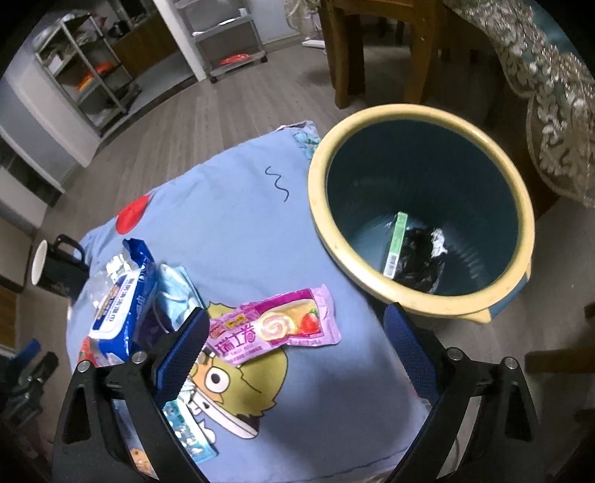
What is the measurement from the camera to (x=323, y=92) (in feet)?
2.325

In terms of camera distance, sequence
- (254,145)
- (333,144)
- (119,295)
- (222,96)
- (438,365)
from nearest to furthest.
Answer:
(438,365)
(119,295)
(333,144)
(254,145)
(222,96)

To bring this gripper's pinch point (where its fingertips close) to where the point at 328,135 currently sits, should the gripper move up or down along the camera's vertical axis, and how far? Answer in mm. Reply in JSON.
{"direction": "up", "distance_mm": 161}

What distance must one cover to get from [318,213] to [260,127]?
62.6 cm

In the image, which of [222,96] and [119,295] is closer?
[119,295]

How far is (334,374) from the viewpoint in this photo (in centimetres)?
16.7

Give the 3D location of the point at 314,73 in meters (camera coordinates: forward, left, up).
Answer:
(0.791, -0.068, 0.747)

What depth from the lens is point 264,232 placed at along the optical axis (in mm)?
234

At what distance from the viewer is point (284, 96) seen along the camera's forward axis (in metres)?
0.743

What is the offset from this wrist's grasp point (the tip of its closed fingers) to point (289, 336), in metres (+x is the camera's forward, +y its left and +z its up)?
(0.038, 0.008, -0.033)

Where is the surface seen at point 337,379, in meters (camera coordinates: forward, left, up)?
(0.165, -0.033, -0.111)

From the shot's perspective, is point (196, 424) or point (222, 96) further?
point (222, 96)

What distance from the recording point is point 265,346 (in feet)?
0.551

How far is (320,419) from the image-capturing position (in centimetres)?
15.4

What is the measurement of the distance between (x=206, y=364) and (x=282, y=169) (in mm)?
231

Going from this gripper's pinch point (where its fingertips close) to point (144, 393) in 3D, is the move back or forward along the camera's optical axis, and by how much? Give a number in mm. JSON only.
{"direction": "back", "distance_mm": 83}

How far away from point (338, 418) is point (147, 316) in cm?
21.6

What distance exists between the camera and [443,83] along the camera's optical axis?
64.7cm

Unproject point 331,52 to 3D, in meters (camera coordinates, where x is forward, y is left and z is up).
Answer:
(0.544, -0.110, 0.630)

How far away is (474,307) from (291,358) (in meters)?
0.161

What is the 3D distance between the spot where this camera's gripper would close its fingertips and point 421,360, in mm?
75

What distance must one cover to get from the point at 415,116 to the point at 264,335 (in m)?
0.307

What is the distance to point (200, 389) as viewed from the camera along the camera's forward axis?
18.3 cm

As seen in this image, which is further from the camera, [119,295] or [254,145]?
[254,145]

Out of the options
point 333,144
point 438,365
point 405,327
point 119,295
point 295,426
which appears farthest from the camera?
point 333,144

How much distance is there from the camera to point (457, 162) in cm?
25.4

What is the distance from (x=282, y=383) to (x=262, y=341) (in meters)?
0.049
